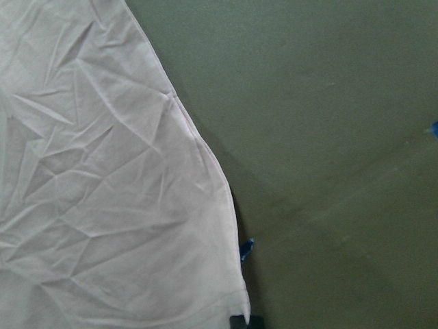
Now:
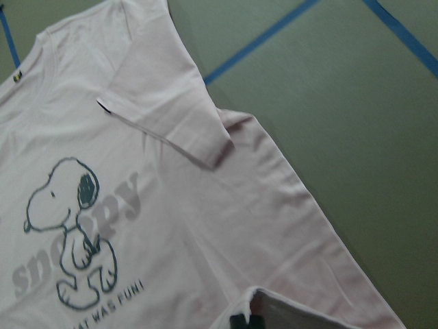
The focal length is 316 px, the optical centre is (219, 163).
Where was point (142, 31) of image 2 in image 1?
out of view
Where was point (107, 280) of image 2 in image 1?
out of view
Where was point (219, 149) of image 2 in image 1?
out of view
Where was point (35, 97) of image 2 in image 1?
out of view
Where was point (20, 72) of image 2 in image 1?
out of view
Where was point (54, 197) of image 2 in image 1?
out of view
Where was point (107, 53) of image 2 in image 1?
out of view
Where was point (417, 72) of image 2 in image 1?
out of view
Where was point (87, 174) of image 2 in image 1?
out of view
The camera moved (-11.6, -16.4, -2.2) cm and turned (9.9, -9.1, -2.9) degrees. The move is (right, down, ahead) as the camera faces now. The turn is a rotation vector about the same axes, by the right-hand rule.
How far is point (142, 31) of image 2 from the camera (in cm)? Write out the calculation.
Same point in image 1: out of view, so can't triangulate
Depth by eye ≈ 39.0 cm
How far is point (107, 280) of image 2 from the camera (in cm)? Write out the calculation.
Same point in image 1: out of view, so can't triangulate
Depth by eye ≈ 33.3 cm
